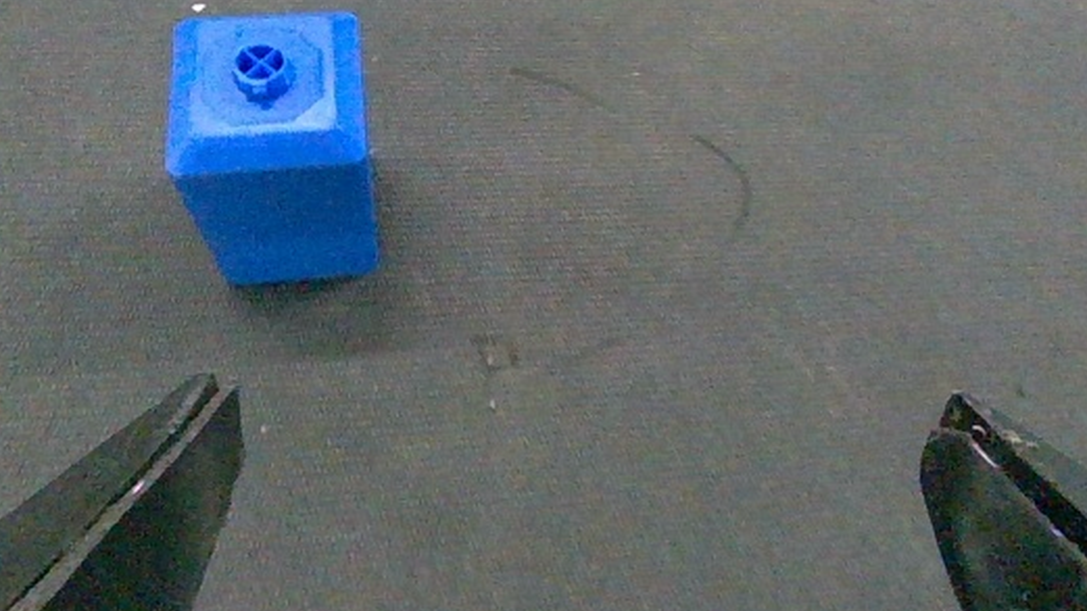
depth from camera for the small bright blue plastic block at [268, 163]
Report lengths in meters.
0.196 m
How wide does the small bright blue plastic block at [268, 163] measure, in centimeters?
4.6 cm
